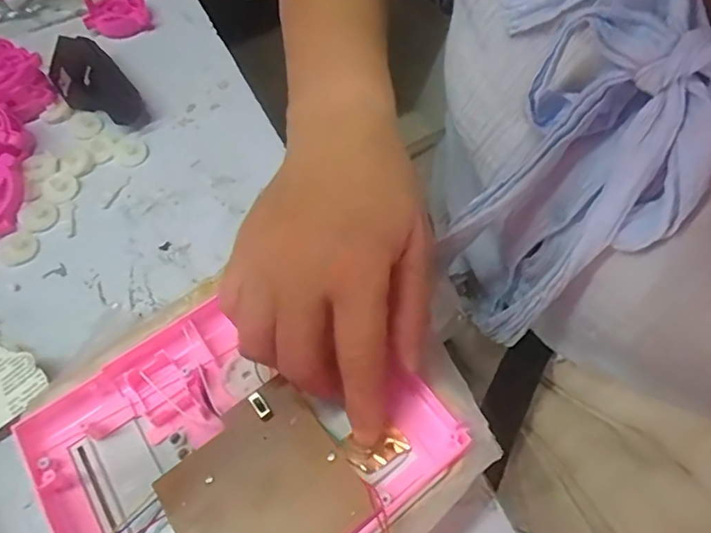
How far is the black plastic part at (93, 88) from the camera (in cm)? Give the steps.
Edge pixels: (59, 35), (135, 128)
Physical span ≈ 9.3 cm
Apparent span = √((135 - 59)² + (128 - 35)²) = 120 px
Focal length ≈ 550 px
Depth = focal length × physical span / apparent span = 550 × 9.3 / 120 = 42.6 cm
